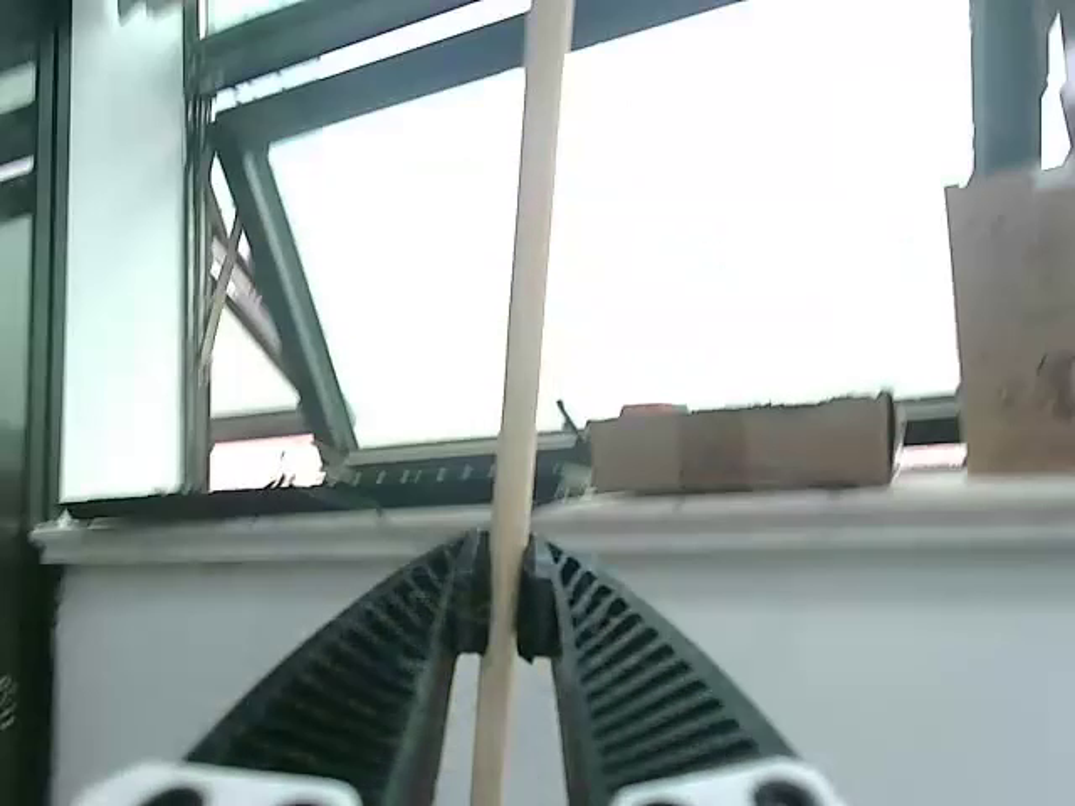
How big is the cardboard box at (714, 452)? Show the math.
Actual span ≈ 17.6 cm
Endpoints: (593, 462), (893, 439)
Apparent span = √((893 - 593)² + (462 - 439)²) = 301 px
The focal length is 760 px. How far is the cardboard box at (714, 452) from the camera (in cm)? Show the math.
Distance = focal length × actual span / apparent span = 760 × 17.6 / 301 = 44.4 cm
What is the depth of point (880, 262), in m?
0.673
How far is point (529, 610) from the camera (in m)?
0.115
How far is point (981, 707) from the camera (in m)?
0.422
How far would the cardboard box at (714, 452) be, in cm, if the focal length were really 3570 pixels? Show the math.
Distance = focal length × actual span / apparent span = 3570 × 17.6 / 301 = 208.7 cm
